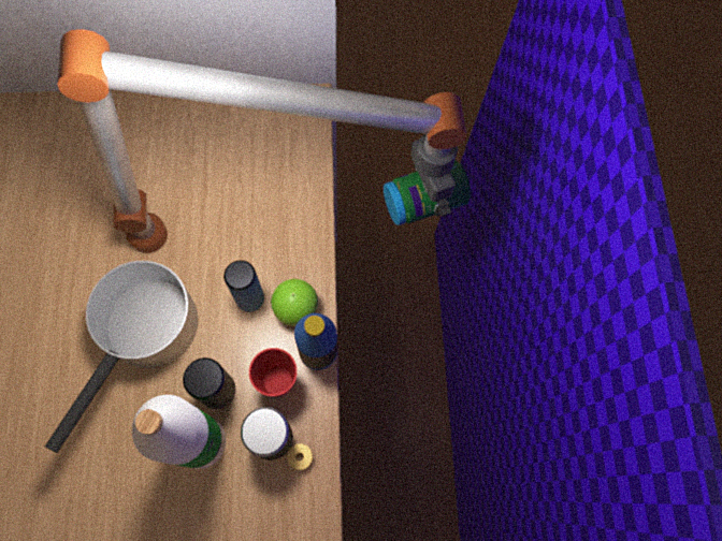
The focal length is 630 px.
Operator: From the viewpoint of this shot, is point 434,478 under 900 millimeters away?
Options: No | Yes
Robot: No
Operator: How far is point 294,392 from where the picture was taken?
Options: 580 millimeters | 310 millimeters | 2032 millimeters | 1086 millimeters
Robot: 1086 millimeters
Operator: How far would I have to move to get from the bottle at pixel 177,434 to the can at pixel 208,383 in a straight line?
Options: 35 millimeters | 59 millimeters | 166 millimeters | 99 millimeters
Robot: 166 millimeters
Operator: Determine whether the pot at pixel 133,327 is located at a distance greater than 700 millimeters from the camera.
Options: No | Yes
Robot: Yes
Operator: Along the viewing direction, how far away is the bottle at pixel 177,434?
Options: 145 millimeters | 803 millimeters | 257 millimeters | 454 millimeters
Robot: 803 millimeters
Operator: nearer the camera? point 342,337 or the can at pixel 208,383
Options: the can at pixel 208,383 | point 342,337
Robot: the can at pixel 208,383
